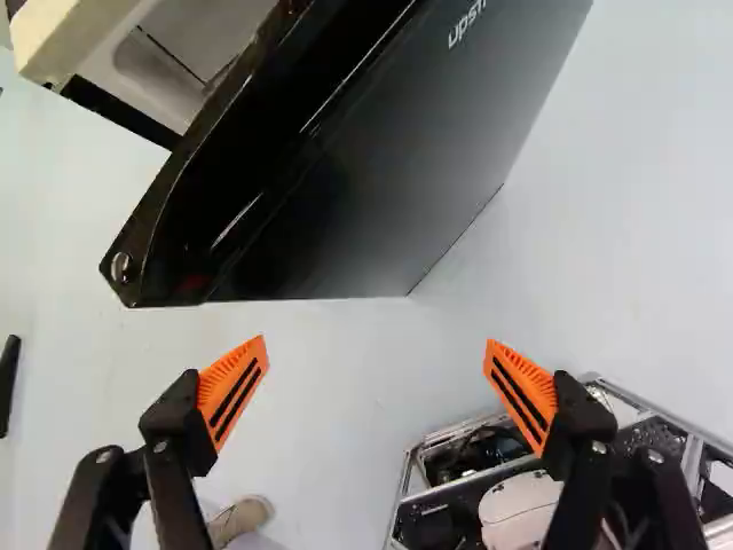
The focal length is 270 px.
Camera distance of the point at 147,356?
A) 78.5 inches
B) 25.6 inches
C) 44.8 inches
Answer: C)
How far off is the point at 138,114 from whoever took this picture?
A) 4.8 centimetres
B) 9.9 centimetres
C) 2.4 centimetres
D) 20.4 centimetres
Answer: D)
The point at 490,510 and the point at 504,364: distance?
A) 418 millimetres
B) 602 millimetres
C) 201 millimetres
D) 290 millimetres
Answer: A)
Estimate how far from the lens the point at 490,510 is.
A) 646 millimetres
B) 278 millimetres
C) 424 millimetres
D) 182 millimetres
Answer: C)
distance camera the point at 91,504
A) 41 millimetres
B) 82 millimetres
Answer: B)
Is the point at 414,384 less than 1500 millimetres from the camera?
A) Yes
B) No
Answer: A)
